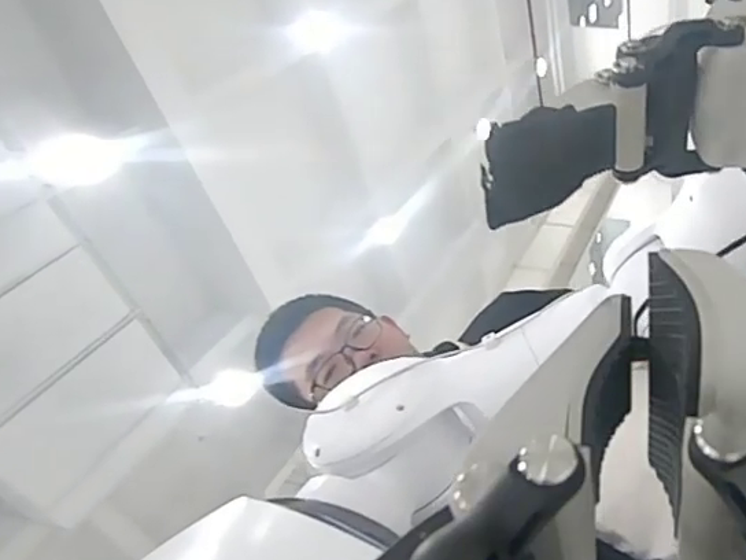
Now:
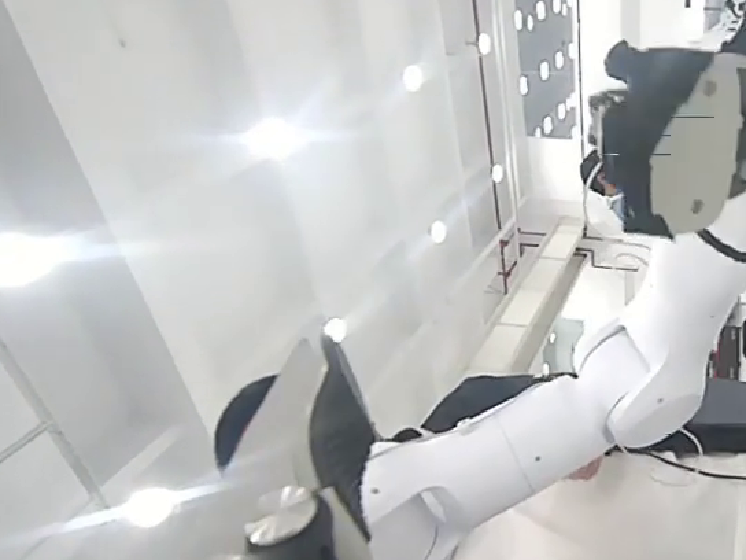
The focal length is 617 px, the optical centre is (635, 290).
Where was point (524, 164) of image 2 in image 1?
[569, 56]
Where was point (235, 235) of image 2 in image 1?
[287, 134]
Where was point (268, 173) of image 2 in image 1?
[313, 70]
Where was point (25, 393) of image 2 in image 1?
[113, 285]
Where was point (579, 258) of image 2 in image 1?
hidden
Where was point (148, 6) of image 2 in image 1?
out of view
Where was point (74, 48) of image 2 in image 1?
out of view
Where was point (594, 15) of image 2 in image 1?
out of view
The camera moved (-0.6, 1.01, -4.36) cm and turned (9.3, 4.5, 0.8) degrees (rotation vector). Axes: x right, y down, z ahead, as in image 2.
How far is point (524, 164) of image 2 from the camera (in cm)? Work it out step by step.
Match in image 1: (569, 56)
Lens distortion: small
Corrected for the turn = (569, 56) rotated by (-9.3, -4.5, -0.8) degrees = (521, 164)
Parallax in x = 521 - 524 = -3 px, too small to triangulate
Depth by eye ≈ 678.5 cm
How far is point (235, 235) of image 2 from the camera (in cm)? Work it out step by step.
Match in image 1: (287, 134)
Lens distortion: small
Corrected for the turn = (287, 134) rotated by (-9.3, -4.5, -0.8) degrees = (229, 238)
Parallax in x = 229 - 235 = -6 px, too small to triangulate
Depth by eye ≈ 416.3 cm
